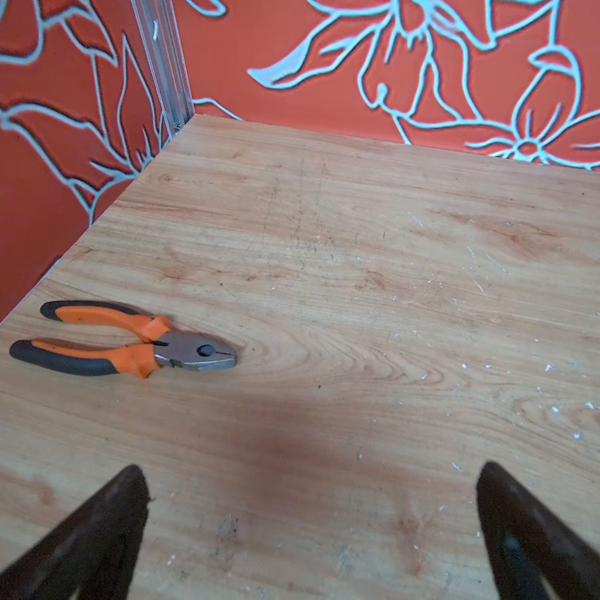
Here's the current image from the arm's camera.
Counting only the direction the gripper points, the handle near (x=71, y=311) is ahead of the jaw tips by 0.165 meters.
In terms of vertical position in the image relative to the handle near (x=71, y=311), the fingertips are further down.
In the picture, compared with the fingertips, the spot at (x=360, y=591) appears lower.
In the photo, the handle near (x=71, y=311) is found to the left of the gripper.
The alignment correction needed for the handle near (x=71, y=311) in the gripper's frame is 0.186 meters to the left and 0.044 meters down.
